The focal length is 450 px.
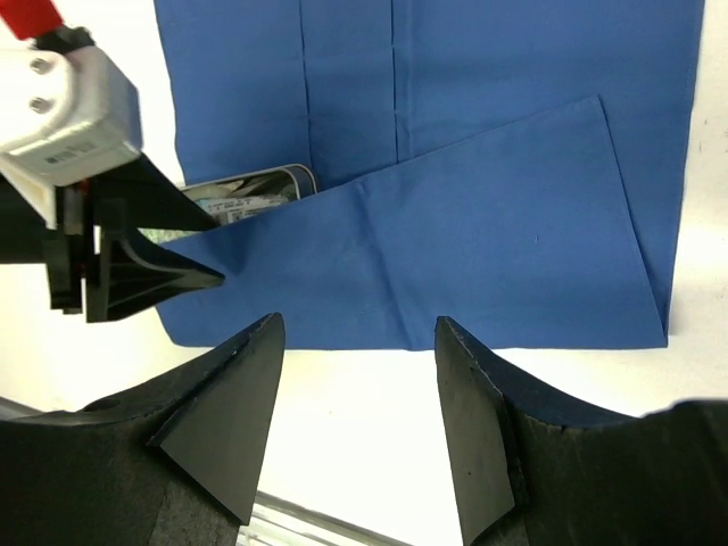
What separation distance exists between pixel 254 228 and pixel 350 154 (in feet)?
0.284

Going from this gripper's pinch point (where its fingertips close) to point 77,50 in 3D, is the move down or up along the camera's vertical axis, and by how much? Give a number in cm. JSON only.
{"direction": "up", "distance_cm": 10.1}

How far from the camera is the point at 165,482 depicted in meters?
0.067

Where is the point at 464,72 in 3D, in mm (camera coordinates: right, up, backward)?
(56, 121, -272)

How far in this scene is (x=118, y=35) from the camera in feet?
1.229

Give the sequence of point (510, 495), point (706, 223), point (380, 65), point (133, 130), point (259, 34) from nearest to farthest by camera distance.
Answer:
point (510, 495), point (133, 130), point (706, 223), point (380, 65), point (259, 34)

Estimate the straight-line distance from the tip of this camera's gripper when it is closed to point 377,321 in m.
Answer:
0.188

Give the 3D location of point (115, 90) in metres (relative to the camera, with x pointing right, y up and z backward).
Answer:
(-0.101, 0.071, -0.173)

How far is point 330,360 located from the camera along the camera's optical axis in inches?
14.34

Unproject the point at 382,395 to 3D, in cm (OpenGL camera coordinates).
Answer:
(0.8, -9.8, -35.2)

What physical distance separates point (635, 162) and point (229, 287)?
28.6 centimetres

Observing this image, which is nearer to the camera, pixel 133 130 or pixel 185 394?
pixel 185 394

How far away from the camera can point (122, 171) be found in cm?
26.1

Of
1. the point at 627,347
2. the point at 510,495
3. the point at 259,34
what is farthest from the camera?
the point at 259,34

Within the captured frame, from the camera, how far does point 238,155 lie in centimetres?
35.2

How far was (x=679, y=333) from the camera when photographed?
0.259 metres

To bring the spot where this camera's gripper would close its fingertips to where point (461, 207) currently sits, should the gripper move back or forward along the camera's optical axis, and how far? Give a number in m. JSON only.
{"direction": "forward", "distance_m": 0.143}

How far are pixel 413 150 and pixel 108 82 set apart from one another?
0.593 ft

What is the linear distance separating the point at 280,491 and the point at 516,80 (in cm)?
40.3

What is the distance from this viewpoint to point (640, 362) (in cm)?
27.1

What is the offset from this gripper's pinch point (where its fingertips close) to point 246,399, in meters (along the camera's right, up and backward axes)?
(-0.025, -0.012, 0.043)

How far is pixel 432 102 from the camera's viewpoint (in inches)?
11.19

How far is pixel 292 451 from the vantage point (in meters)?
0.406

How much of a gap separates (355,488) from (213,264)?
8.90 inches

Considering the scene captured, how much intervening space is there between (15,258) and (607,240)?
0.323 metres

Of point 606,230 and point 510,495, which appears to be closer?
point 510,495

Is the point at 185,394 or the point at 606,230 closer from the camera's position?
the point at 185,394
